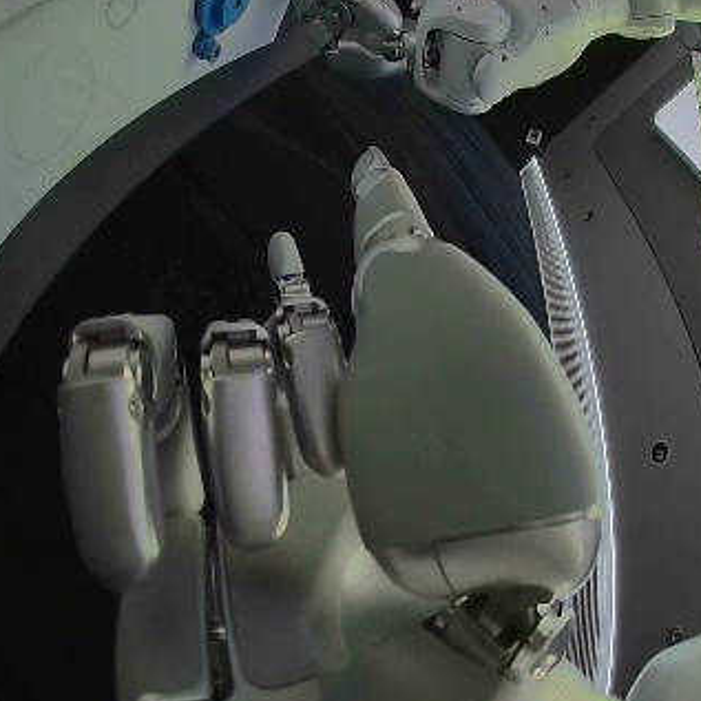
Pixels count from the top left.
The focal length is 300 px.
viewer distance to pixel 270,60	0.3 meters
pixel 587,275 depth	1.3 meters
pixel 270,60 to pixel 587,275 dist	1.7 meters
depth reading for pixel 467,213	1.3 meters
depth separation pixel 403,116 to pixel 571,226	0.3 meters
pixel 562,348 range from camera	1.3 meters
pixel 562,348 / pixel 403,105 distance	1.3 meters
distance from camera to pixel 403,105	1.3 meters
